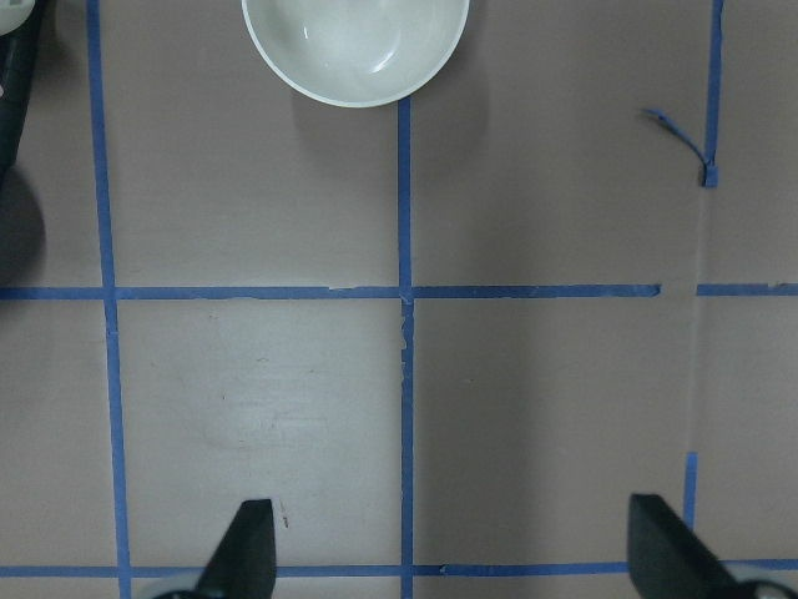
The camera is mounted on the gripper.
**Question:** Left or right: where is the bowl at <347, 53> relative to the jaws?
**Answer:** left

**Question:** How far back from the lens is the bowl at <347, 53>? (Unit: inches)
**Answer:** about 17.1 inches

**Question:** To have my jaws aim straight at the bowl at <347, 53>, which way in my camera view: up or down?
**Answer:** up

